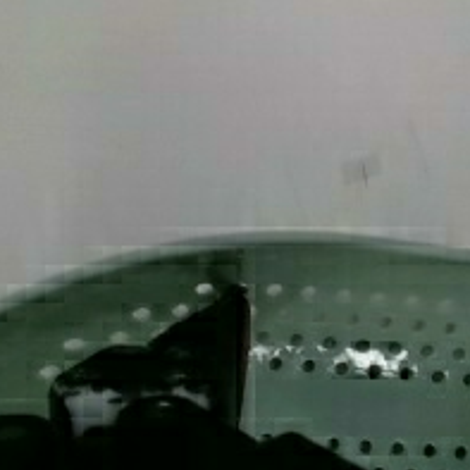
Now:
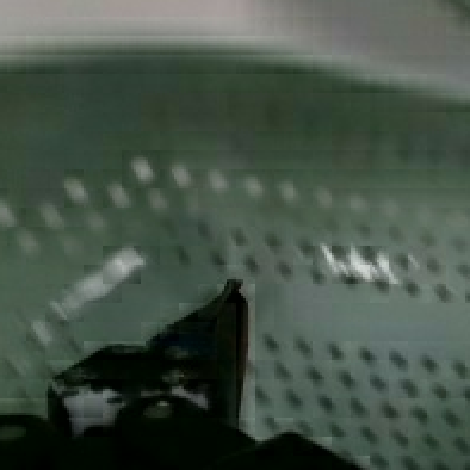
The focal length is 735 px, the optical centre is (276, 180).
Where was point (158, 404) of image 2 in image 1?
on the gripper
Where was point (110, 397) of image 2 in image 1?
on the gripper
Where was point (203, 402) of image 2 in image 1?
on the gripper
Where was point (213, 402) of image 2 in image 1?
on the gripper
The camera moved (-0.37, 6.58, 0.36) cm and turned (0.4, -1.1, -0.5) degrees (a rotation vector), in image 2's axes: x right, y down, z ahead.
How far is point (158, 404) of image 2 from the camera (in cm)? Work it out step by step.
Same point in image 1: it moves with the camera, so can't triangulate
Depth ≈ 10.2 cm
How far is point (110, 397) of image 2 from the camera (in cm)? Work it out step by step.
Same point in image 1: it moves with the camera, so can't triangulate
Depth ≈ 10.4 cm
